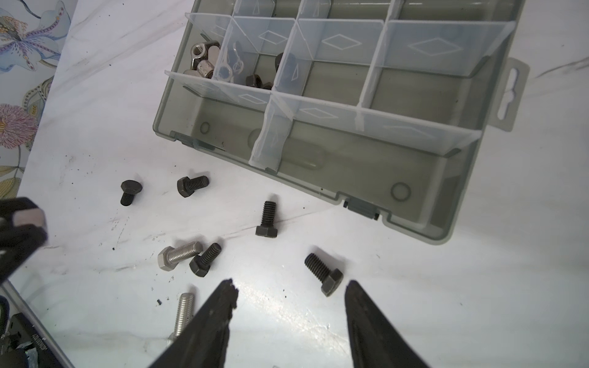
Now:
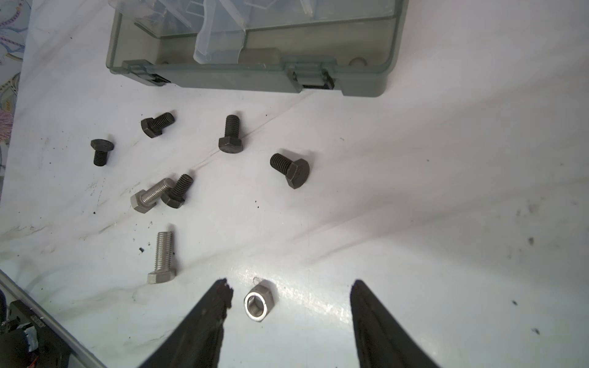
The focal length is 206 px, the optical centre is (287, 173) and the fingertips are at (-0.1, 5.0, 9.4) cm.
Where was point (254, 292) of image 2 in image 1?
out of view
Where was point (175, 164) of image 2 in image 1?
[204, 227]
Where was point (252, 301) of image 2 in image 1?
out of view
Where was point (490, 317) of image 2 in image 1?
out of view
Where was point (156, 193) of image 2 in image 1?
[184, 255]
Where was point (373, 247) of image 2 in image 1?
out of view
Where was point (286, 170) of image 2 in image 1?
[323, 280]
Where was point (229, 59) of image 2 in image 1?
[275, 153]
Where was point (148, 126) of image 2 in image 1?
[183, 186]
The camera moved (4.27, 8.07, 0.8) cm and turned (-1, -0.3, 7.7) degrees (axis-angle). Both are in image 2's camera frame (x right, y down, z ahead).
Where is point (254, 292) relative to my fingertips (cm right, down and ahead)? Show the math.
Same point in image 1: out of view, so can't triangulate
Estimated depth ≈ 18.3 cm
Right of the camera ≈ -2.9 cm
Down from the camera ≈ 9.9 cm
Offset = (right, down, depth) - fingertips = (-2.9, 9.9, 18.3) - (-0.1, 5.0, 9.4) = (-2.8, 4.9, 8.9) cm
Between the fingers? no
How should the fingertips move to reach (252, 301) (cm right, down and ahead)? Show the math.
Same point in image 1: out of view, so can't triangulate
Estimated depth ≈ 18.9 cm
Right of the camera ≈ -3.1 cm
Down from the camera ≈ 11.0 cm
Offset = (right, down, depth) - fingertips = (-3.1, 11.0, 18.9) - (-0.1, 5.0, 9.4) = (-3.0, 6.0, 9.5) cm
Between the fingers? no
